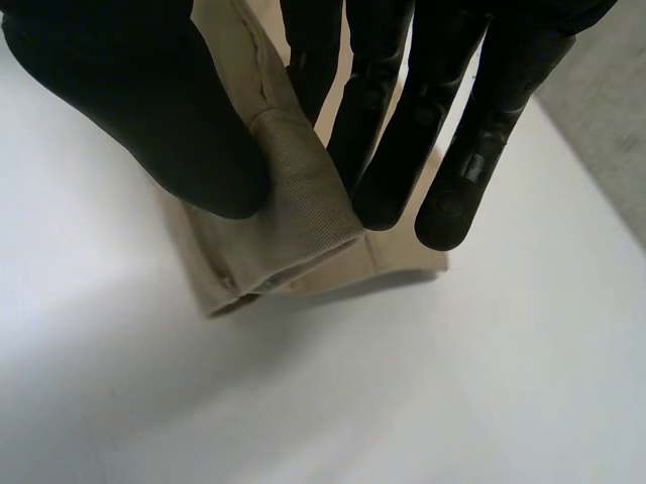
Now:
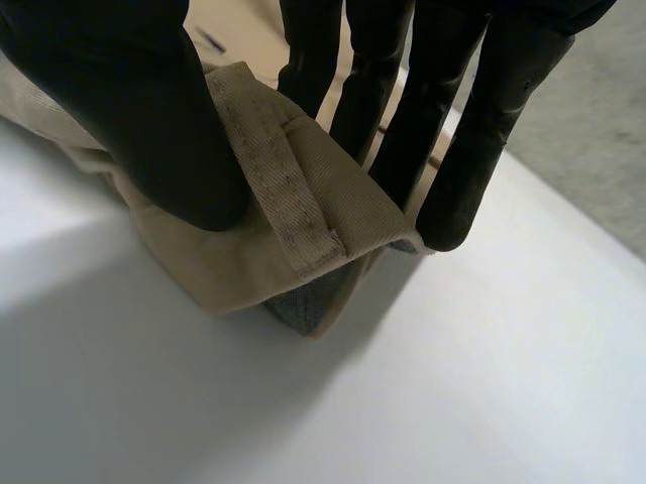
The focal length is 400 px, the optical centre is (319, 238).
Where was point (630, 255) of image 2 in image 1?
out of view
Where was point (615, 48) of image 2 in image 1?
out of view
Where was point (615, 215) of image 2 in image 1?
out of view
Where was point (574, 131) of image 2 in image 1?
out of view
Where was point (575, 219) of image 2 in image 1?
out of view
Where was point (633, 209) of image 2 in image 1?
out of view
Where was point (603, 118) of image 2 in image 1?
out of view
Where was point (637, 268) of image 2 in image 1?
out of view
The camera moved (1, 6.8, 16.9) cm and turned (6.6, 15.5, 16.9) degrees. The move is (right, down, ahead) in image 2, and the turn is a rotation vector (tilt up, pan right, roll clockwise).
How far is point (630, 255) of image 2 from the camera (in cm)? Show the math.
Same point in image 1: out of view, so can't triangulate
Depth by eye ≈ 57.2 cm
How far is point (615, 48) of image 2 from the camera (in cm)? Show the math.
Same point in image 1: out of view, so can't triangulate
Depth by eye ≈ 51.3 cm
